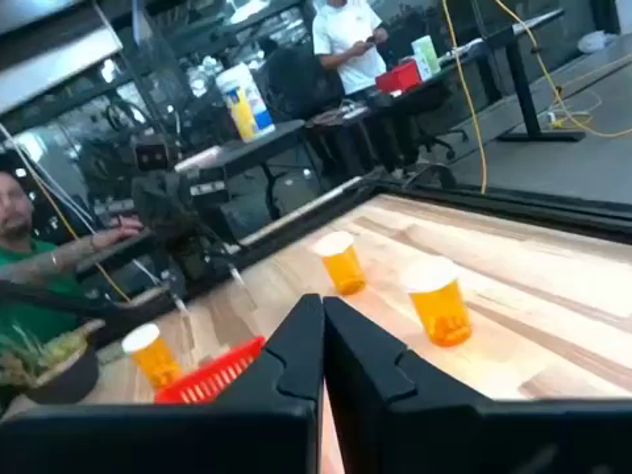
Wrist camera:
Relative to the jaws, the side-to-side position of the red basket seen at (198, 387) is 3.7 inches to the left.
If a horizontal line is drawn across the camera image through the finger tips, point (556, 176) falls above it.
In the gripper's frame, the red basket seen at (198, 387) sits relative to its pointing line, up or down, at 8.3 inches down.
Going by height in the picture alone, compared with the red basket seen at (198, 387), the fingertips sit higher.
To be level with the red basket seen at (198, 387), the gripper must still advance 8.8 inches.
